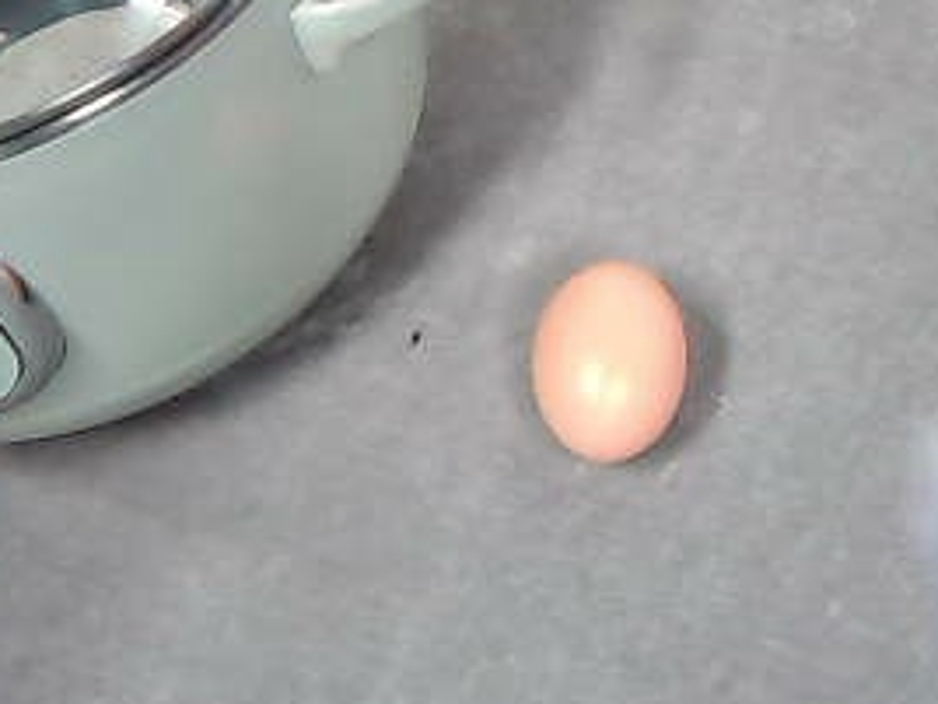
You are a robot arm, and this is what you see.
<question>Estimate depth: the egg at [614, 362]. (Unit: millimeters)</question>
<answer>420 millimeters, roughly.</answer>
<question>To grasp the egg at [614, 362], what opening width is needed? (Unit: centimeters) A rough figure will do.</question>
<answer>About 4 centimeters across.</answer>
